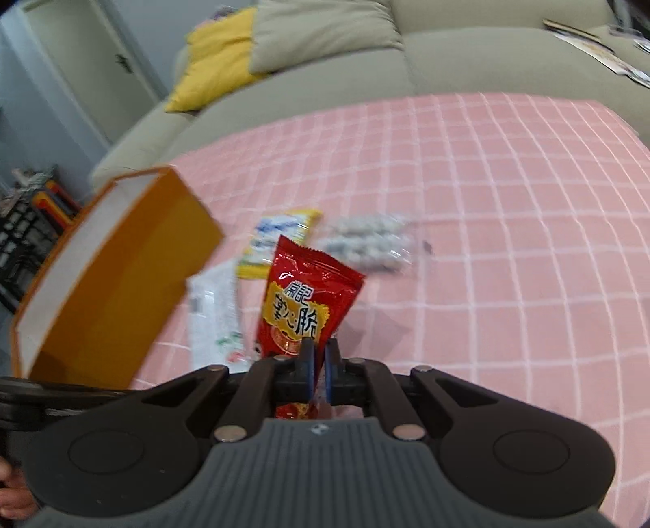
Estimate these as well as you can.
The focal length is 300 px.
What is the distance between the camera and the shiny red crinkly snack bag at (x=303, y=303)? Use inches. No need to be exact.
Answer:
6 inches
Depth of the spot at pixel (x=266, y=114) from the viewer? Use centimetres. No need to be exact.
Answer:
57 centimetres
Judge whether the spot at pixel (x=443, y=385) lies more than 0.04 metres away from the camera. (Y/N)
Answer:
Y
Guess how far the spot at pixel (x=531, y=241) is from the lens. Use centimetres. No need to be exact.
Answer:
21 centimetres
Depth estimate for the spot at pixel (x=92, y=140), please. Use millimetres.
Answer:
1691 millimetres
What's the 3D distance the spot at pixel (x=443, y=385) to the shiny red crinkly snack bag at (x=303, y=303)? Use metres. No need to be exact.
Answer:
0.08 metres
